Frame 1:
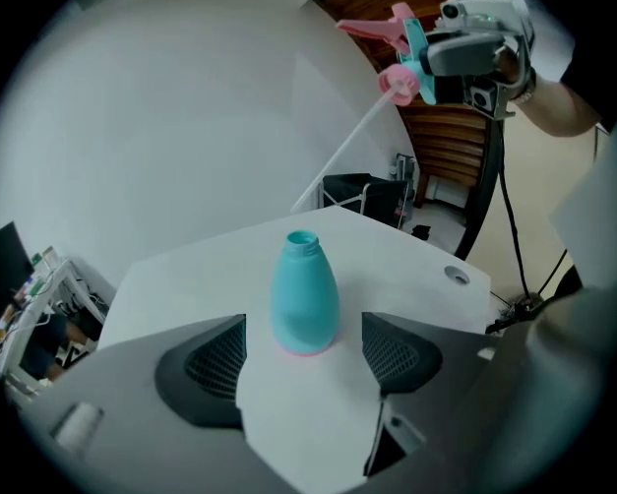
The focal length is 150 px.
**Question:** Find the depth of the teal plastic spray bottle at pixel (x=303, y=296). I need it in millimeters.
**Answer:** 108 millimetres

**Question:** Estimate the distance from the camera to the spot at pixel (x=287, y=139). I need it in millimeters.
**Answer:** 1001 millimetres

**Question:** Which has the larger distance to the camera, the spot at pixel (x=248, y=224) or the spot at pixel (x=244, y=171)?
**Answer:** the spot at pixel (x=248, y=224)

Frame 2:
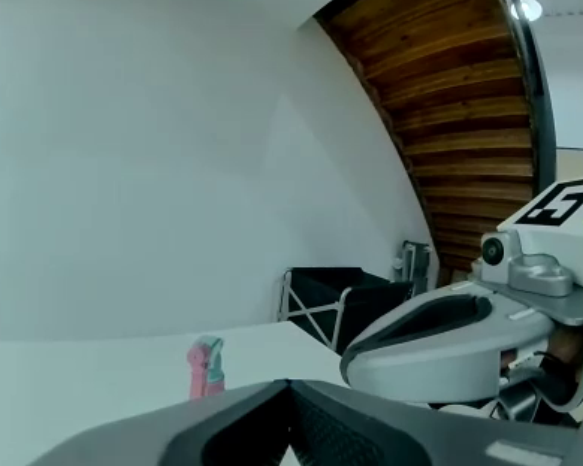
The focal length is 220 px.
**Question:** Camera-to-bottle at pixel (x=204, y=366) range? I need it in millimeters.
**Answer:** 130 millimetres

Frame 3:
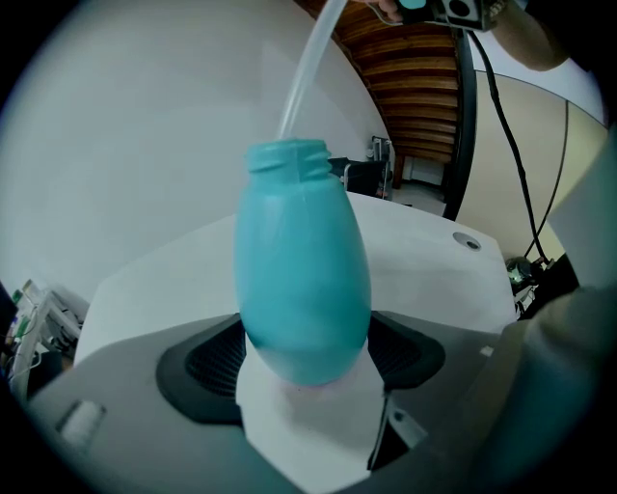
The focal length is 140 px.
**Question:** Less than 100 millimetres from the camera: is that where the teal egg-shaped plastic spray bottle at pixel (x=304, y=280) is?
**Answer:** yes

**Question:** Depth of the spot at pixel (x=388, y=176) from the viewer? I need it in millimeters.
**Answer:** 2108 millimetres

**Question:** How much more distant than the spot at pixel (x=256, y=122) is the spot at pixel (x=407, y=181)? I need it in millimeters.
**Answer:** 2417 millimetres

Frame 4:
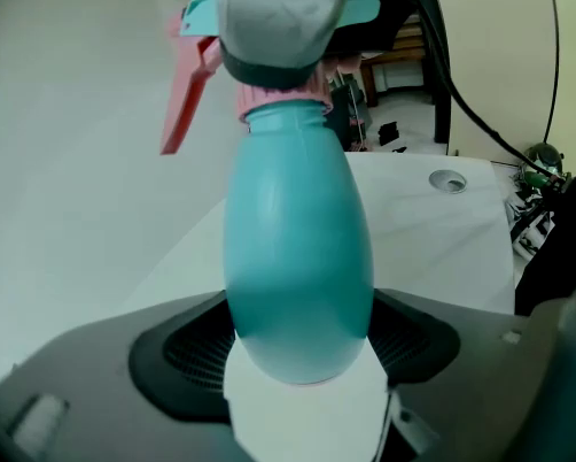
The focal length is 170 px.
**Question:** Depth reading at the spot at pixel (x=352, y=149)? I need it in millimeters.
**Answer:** 1568 millimetres

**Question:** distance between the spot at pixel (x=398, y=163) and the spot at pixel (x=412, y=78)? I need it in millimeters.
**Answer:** 4053 millimetres

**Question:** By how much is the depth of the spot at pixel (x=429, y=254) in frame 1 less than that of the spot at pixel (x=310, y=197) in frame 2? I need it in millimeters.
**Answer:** 1242 millimetres

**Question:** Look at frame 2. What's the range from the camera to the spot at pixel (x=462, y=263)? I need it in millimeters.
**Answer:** 2744 millimetres

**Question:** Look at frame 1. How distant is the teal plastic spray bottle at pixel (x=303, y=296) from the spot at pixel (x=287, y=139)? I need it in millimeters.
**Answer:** 1257 millimetres

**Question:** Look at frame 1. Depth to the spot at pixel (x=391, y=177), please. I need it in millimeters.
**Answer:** 1993 millimetres

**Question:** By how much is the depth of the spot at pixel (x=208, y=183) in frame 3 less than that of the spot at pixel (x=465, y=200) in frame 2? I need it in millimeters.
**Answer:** 1351 millimetres

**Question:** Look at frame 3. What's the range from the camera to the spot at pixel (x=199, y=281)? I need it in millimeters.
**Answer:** 183 millimetres

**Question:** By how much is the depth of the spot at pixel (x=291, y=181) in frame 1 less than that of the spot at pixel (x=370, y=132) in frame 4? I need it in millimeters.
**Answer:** 744 millimetres

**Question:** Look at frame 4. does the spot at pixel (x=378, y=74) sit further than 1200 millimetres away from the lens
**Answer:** yes

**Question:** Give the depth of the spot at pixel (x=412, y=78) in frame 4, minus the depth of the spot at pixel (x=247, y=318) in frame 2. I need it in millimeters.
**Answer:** 772 millimetres

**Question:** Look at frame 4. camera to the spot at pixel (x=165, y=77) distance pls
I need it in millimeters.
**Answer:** 657 millimetres

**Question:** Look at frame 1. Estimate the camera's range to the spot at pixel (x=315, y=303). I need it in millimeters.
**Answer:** 113 millimetres

